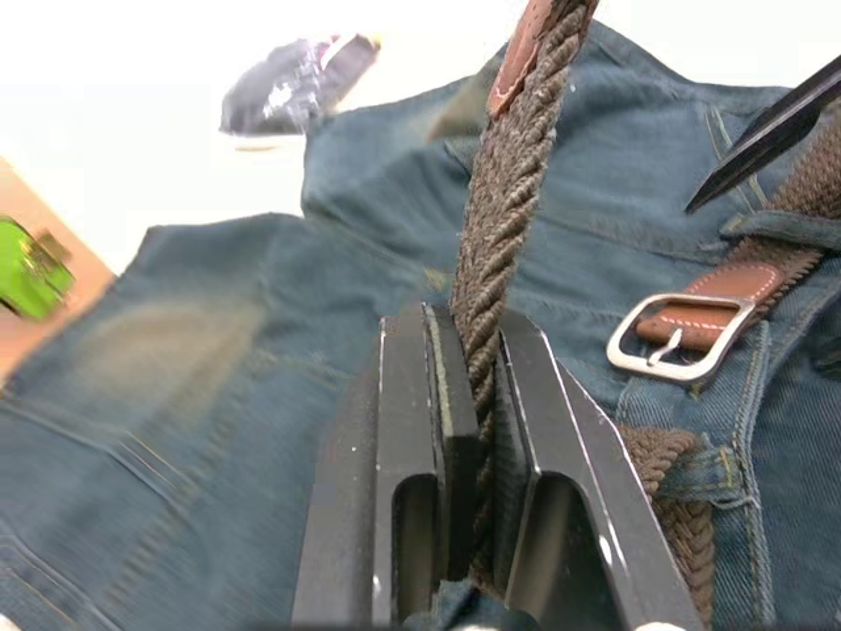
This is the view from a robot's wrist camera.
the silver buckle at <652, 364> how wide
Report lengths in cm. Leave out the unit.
4.5

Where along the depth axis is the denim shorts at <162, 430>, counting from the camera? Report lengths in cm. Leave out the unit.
28.2

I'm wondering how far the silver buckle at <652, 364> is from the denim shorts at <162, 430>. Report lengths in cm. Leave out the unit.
24.8

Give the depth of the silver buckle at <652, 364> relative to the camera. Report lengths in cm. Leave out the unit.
19.5

